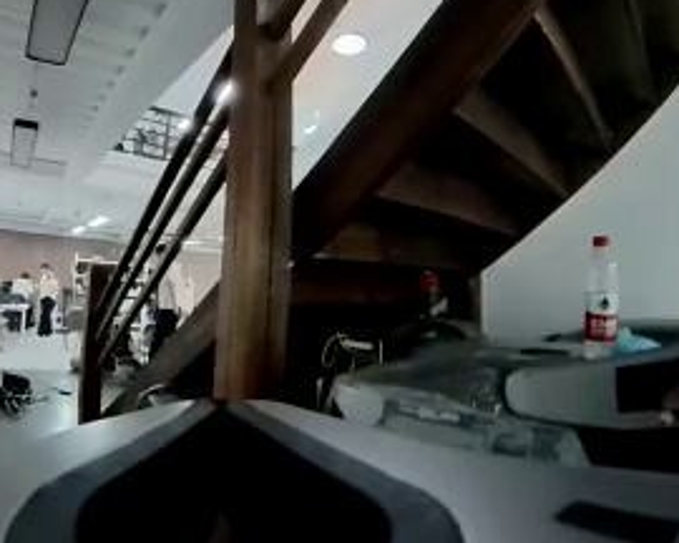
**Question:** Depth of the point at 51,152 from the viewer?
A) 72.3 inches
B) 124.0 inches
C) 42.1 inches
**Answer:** B

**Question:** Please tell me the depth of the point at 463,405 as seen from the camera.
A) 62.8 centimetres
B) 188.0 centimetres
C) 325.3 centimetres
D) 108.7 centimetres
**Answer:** A

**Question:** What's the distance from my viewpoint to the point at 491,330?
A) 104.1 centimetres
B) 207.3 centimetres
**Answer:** B

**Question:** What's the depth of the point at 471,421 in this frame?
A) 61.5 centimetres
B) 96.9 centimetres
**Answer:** A

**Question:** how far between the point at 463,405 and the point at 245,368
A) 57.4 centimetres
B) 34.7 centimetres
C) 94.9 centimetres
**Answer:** A

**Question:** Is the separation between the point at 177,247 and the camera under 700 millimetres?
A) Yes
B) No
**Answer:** B

